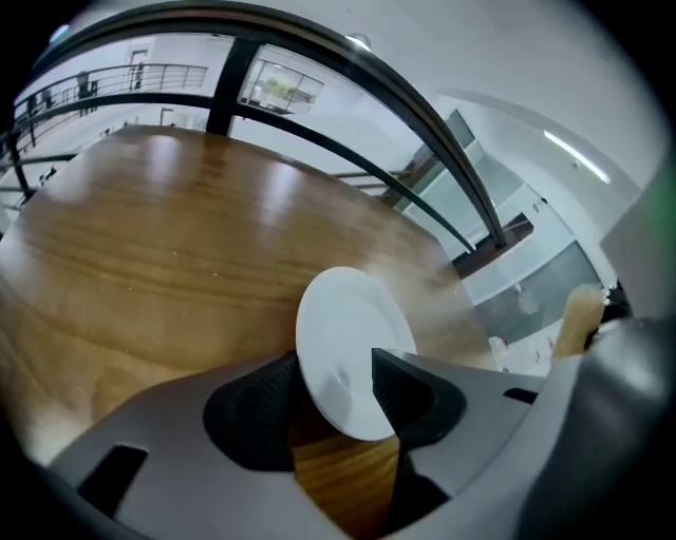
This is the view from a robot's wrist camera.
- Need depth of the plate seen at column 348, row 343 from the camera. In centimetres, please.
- 12.5 centimetres
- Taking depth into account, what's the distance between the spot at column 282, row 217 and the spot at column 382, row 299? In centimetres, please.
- 15.6 centimetres
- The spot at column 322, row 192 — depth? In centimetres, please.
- 27.5 centimetres
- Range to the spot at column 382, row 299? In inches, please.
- 6.9 inches
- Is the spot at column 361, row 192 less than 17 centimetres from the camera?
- No
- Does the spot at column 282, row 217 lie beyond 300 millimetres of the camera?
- No
